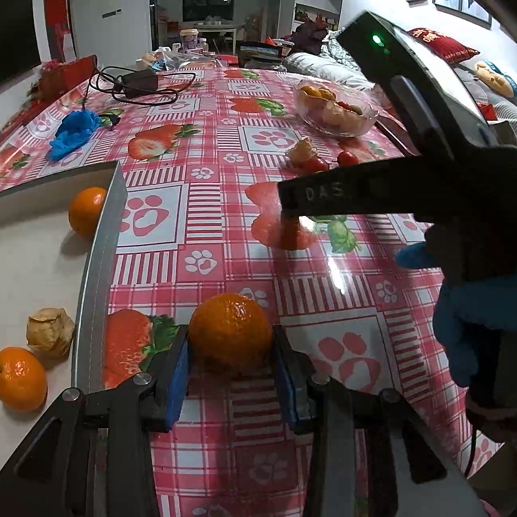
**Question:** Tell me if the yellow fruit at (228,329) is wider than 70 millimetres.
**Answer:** No.

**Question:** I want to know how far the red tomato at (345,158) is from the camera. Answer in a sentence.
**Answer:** The camera sees the red tomato at (345,158) at a depth of 206 millimetres.

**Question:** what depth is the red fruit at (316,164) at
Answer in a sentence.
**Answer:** From the lens, the red fruit at (316,164) is about 190 millimetres away.

